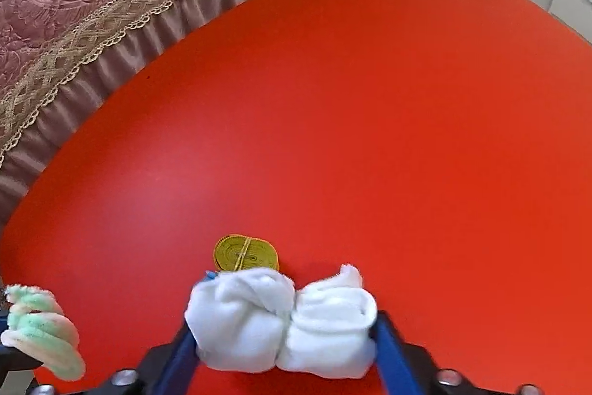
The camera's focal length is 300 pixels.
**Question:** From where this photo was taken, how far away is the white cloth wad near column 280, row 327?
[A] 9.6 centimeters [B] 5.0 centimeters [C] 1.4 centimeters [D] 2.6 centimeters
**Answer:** [A]

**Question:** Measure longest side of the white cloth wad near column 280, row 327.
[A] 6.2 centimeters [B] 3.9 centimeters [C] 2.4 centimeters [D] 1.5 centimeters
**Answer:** [A]

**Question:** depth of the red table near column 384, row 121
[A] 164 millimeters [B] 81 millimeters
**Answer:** [A]

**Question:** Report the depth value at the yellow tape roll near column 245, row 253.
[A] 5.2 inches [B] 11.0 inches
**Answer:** [A]

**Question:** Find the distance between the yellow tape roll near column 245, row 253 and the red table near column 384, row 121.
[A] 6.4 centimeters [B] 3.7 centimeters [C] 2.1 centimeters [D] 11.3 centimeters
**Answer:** [D]

